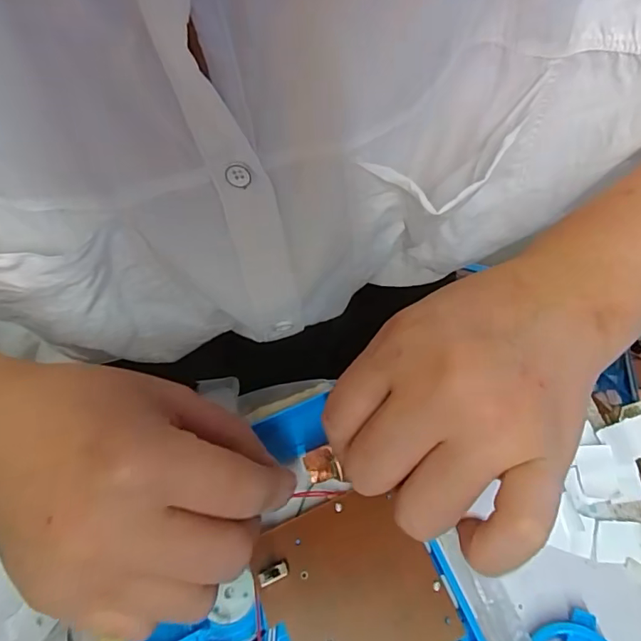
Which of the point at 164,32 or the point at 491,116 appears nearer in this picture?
the point at 164,32

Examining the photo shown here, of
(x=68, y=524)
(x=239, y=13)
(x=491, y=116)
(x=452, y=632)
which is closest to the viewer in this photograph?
(x=68, y=524)

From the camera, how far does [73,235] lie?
8.49 inches

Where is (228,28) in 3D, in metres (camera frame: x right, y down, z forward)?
(-0.035, -0.114, 0.191)

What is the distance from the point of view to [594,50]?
0.22m

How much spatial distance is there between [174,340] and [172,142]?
0.395 feet

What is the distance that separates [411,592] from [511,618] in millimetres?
49

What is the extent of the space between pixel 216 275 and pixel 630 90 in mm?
214

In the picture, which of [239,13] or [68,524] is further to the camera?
[239,13]

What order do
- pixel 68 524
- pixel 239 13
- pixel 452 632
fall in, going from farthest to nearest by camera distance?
1. pixel 452 632
2. pixel 239 13
3. pixel 68 524

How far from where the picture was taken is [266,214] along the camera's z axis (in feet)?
0.74

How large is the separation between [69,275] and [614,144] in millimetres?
260

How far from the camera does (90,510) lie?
165mm

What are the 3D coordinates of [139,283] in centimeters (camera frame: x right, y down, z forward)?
(-8.4, -1.8, 24.0)

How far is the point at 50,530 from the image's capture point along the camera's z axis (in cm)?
16.7

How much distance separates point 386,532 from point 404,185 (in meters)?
0.16

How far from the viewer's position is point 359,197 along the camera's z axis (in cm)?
22.7

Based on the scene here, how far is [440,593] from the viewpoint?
0.714 feet

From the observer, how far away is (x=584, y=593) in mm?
246

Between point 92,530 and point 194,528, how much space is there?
0.102 feet

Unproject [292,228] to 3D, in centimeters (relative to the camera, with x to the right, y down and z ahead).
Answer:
(-1.2, -4.4, 22.9)

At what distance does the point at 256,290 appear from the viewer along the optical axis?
24.4cm

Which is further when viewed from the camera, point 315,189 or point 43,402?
point 315,189
